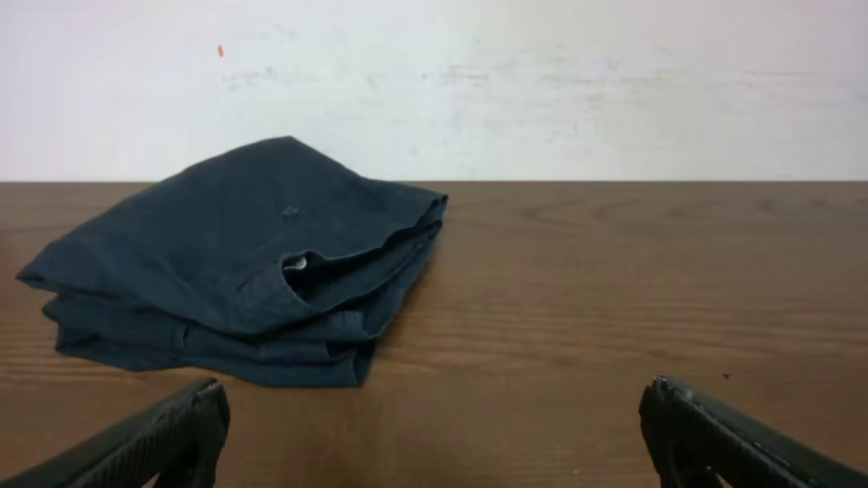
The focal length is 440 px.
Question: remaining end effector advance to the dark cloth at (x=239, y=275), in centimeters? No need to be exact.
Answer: approx. 18 centimeters

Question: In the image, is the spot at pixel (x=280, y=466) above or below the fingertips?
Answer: below

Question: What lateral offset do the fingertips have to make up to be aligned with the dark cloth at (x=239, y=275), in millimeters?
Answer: left: 129 millimeters

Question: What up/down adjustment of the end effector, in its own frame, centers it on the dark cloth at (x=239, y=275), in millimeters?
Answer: down: 72 millimeters

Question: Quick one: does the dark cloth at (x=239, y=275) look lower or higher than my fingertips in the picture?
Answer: higher

